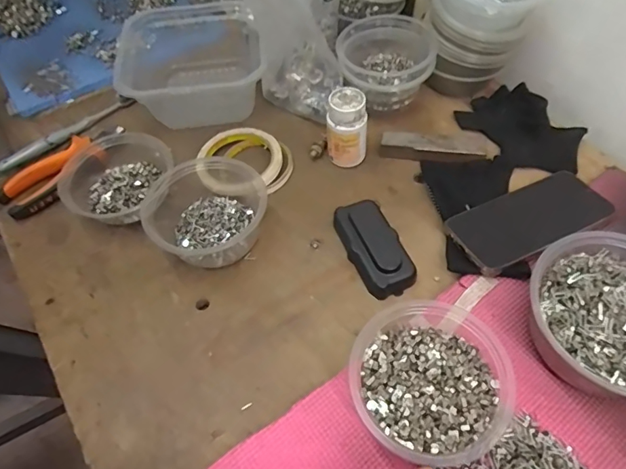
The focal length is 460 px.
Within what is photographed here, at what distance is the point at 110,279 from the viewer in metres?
0.469

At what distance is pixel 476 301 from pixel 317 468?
200 mm

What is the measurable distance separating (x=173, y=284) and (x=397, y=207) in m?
0.245

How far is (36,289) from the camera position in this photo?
46.1 cm

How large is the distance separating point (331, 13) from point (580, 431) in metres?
0.525

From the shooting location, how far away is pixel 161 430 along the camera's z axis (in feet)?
1.273

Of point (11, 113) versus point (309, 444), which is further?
point (11, 113)

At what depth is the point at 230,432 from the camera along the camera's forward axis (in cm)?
38.2

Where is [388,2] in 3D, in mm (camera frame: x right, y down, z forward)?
(99, -305, 603)

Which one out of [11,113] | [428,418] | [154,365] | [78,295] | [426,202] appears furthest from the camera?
[11,113]

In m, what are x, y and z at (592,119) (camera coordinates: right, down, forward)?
(0.338, -0.139, 0.546)

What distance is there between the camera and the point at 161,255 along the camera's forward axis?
47.8 centimetres

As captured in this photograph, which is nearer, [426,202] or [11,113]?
[426,202]

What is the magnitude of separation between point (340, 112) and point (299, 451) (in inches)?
12.59

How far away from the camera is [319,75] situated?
1.954ft

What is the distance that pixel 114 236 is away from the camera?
493 millimetres

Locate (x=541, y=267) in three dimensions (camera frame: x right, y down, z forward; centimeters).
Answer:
(18.6, 2.7, 36.8)

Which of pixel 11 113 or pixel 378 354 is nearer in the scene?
pixel 378 354

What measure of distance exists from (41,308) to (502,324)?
42.9cm

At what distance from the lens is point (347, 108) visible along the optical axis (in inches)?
18.74

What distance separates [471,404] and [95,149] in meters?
0.453

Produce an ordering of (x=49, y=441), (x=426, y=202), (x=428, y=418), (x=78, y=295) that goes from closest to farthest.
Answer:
1. (x=428, y=418)
2. (x=78, y=295)
3. (x=426, y=202)
4. (x=49, y=441)

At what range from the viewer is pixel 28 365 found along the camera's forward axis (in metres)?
0.699
